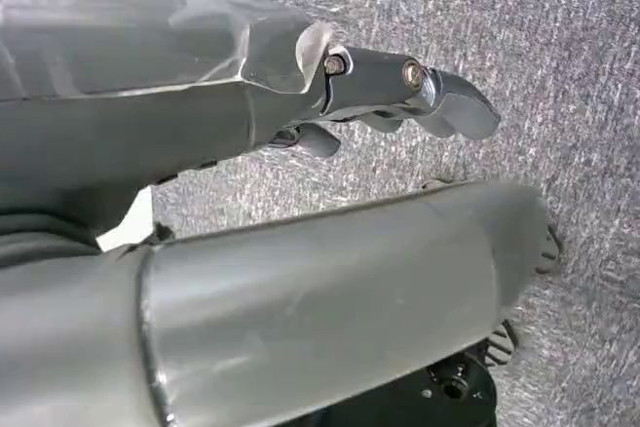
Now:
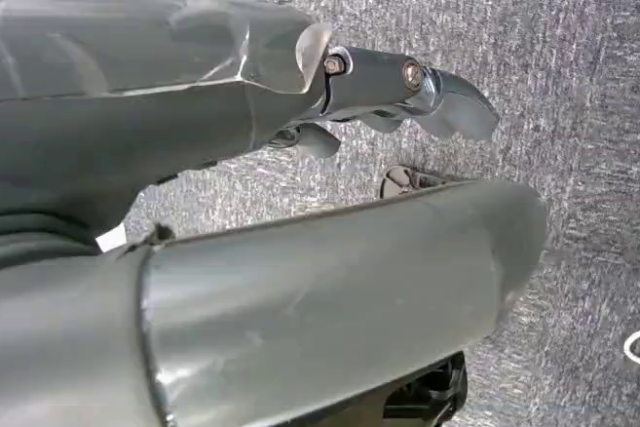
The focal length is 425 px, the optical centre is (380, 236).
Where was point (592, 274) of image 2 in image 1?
[624, 319]
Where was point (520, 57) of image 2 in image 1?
[582, 86]
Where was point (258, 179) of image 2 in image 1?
[290, 171]
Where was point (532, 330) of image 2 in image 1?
[551, 364]
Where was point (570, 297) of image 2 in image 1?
[597, 338]
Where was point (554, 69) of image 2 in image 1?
[617, 104]
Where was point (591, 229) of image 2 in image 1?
[630, 274]
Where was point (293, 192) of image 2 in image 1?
[324, 188]
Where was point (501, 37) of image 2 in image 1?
[564, 63]
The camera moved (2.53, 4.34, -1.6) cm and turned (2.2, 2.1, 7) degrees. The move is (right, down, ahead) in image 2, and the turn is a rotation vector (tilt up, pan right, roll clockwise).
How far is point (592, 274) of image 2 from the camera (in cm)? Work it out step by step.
In image 1: (624, 319)
Lens distortion: small
Corrected for the turn = (624, 319) rotated by (-2.2, -2.1, -7) degrees = (614, 305)
Disparity in y = 305 − 274 = 31 px
Pixels from centre = 305 − 236 = 69 px
Depth = (focal length × move down − pixels from centre × move ahead) / disparity = (425 × 4.34 − 69 × (-1.6)) / 31 = (1844.5 − (-110.4)) / 31 = 1954.9 / 31 = 63.1 cm
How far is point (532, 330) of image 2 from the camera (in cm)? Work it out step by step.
In image 1: (551, 364)
Lens distortion: small
Corrected for the turn = (551, 364) rotated by (-2.2, -2.1, -7) degrees = (550, 359)
Disparity in y = 359 − 330 = 29 px
Pixels from centre = 359 − 236 = 123 px
Depth = (focal length × move down − pixels from centre × move ahead) / disparity = (425 × 4.34 − 123 × (-1.6)) / 29 = (1844.5 − (-196.8)) / 29 = 2041.3 / 29 = 70.4 cm
